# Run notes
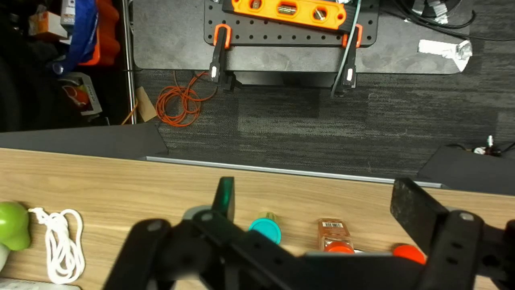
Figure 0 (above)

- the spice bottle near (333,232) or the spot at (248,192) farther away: spot at (248,192)
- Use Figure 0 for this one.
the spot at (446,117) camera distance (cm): 142.6
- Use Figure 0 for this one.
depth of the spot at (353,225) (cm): 48.2
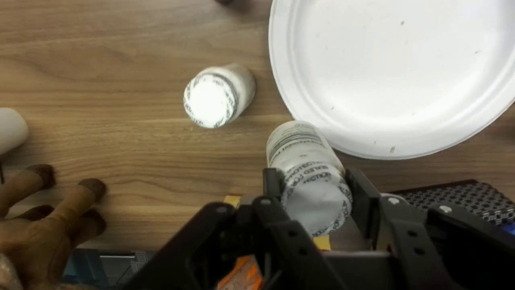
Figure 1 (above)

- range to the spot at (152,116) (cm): 32.2
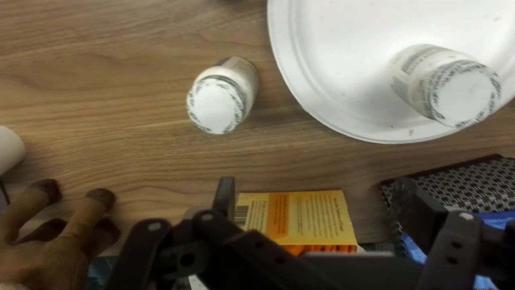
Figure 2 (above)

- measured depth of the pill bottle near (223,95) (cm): 19.7
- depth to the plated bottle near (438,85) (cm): 18.1
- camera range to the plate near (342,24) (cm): 24.6
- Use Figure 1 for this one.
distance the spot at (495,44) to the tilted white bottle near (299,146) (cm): 20.3
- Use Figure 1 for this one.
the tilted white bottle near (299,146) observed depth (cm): 18.3
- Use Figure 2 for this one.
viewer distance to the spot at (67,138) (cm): 32.5
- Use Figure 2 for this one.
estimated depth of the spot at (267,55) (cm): 26.4
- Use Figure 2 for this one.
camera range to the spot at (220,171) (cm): 32.0
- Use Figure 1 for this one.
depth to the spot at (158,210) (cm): 36.1
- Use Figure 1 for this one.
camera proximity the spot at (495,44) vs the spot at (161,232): spot at (495,44)
